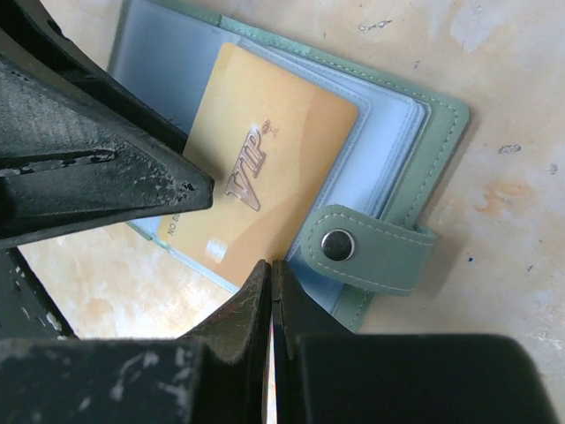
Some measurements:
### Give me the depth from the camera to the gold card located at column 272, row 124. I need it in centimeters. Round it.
14 centimeters.

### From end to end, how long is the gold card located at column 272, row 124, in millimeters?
83 millimeters.

